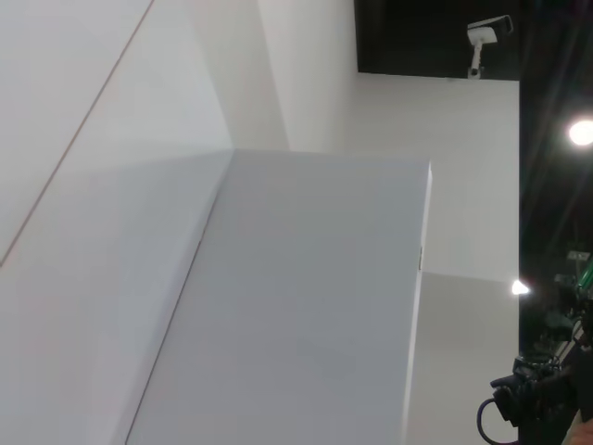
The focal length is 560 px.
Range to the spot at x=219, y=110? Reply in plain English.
In this image, the depth of the spot at x=219, y=110 is roughly 1044 mm.
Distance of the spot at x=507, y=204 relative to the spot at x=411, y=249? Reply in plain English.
The straight-line distance between the spot at x=411, y=249 and the spot at x=507, y=204 is 1464 mm.
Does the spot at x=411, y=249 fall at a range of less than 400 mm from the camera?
no
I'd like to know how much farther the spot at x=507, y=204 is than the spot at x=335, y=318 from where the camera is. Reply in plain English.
The distance from the camera to the spot at x=507, y=204 minus the distance to the spot at x=335, y=318 comes out to 1361 mm.
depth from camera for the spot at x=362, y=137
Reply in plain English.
The z-distance from the camera to the spot at x=362, y=137 is 2478 mm.
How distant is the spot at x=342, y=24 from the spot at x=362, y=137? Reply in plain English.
In the real scene, the spot at x=362, y=137 and the spot at x=342, y=24 are separated by 494 mm, point to point.
